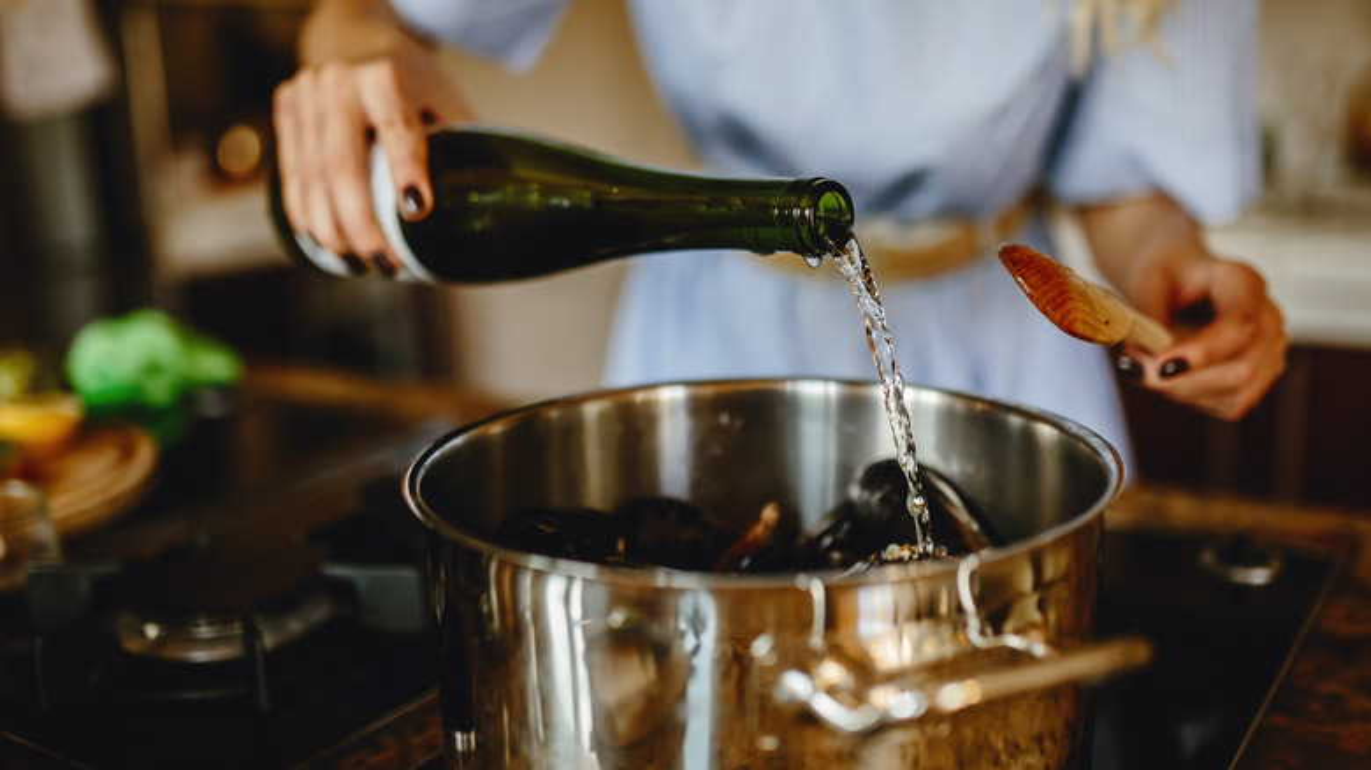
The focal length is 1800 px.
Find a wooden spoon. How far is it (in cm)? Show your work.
Pixel: (1080, 303)
Endpoints: (1001, 257), (1164, 348)
Apparent span = sqrt((1164 - 1001)**2 + (348 - 257)**2) = 187 px
True span ~ 8.0 cm
Distance from the camera = focal length * true span / apparent span = 1800 * 8.0 / 187 = 77.0 cm
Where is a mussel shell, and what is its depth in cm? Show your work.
Pixel: (668, 533)
Endpoints: (612, 519), (726, 547)
Apparent span = sqrt((726 - 612)**2 + (547 - 519)**2) = 117 px
True span ~ 5.2 cm
Distance from the camera = focal length * true span / apparent span = 1800 * 5.2 / 117 = 80.0 cm
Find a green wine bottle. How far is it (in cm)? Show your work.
Pixel: (577, 211)
Endpoints: (276, 211), (851, 211)
Apparent span = 851 - 276 = 575 px
True span ~ 31.0 cm
Distance from the camera = focal length * true span / apparent span = 1800 * 31.0 / 575 = 97.0 cm
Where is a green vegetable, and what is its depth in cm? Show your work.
Pixel: (145, 361)
Endpoints: (67, 361), (239, 361)
Apparent span = 239 - 67 = 172 px
True span ~ 12.9 cm
Distance from the camera = focal length * true span / apparent span = 1800 * 12.9 / 172 = 135.0 cm
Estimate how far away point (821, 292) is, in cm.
128.3
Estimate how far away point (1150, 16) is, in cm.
111.3
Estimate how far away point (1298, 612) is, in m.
0.903
